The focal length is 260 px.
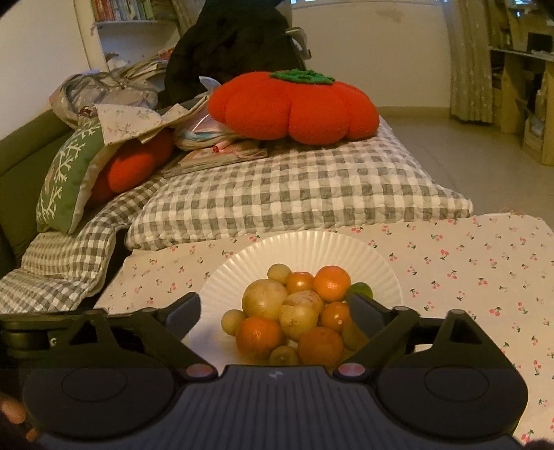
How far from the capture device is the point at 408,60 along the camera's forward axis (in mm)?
1499

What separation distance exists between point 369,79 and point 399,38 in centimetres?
47.5

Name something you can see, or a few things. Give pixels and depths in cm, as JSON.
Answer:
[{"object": "checked quilt", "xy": [294, 193], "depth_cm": 37.3}, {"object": "tomato-shaped cushion", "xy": [294, 103], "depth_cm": 40.3}]

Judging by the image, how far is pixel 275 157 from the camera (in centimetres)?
46.0

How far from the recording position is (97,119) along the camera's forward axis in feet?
1.591

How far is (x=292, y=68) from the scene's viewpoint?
0.821 meters

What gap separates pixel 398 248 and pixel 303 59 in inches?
39.33

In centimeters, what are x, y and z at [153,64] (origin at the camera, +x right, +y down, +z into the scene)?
(-63.8, -89.4, 101.9)

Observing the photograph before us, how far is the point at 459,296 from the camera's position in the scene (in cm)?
23.1

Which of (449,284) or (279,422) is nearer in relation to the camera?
(279,422)

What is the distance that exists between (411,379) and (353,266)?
0.223 m

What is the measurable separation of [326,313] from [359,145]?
339 millimetres

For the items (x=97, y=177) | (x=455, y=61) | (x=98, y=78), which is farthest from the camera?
(x=455, y=61)

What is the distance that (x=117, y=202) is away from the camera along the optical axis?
0.492 meters

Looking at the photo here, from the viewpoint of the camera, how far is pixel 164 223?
16.30 inches

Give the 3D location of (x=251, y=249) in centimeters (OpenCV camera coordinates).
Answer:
(-2.9, 1.7, 31.2)

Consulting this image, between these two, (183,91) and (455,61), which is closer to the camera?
(183,91)

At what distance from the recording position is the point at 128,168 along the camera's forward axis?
1.727ft
